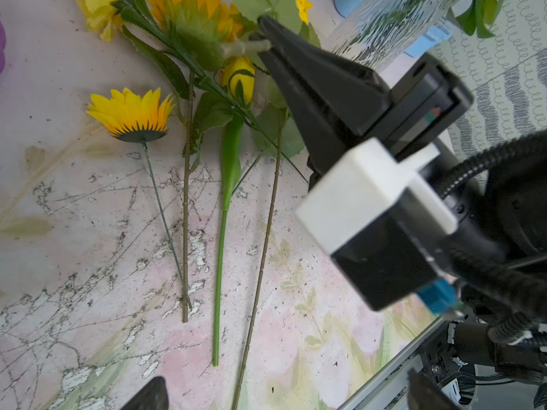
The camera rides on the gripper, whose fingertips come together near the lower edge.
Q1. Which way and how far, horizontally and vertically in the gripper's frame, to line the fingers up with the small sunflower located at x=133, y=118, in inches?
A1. Go 5.0 inches to the left and 2.6 inches up.

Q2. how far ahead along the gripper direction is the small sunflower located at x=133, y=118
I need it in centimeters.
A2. 17.9 centimeters or so.

